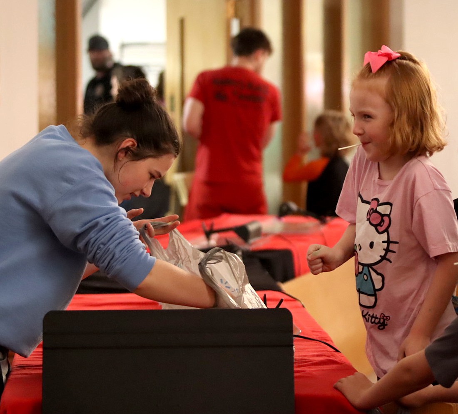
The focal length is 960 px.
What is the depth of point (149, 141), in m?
1.744
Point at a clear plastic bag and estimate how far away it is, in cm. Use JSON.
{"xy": [209, 269], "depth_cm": 168.3}
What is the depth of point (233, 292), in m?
1.709
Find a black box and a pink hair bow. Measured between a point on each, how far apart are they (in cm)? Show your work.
Black box: at (169, 361), depth ~ 152.6 cm
Pink hair bow: at (379, 58), depth ~ 177.7 cm
Difference in the image plane ~ 64.0 cm
Depth difference = 177.7 - 152.6 = 25.1 cm
Straight-line distance = sqrt(difference in the image plane**2 + depth difference**2) = sqrt(64.0**2 + 25.1**2) = 68.7 cm
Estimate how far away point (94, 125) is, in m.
1.764
